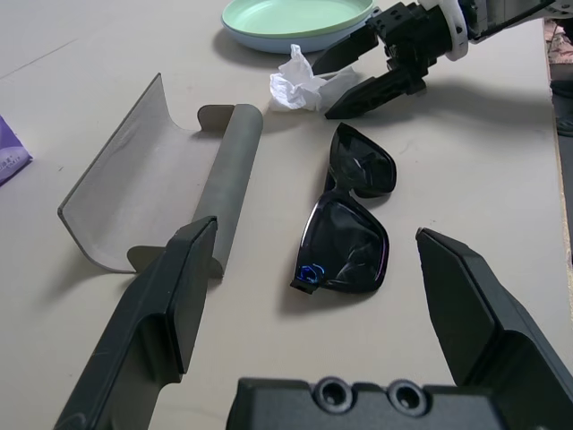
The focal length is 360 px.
Measured from the camera, the surface at (525, 330) is 3.0 inches away.
In this photo, of the surface at (194, 289) and the surface at (324, 98), the one closer to the camera is the surface at (194, 289).
Measured from the camera, the surface at (348, 326) is 7.6 inches away.
The surface at (568, 71) is at a depth of 63.4 inches.
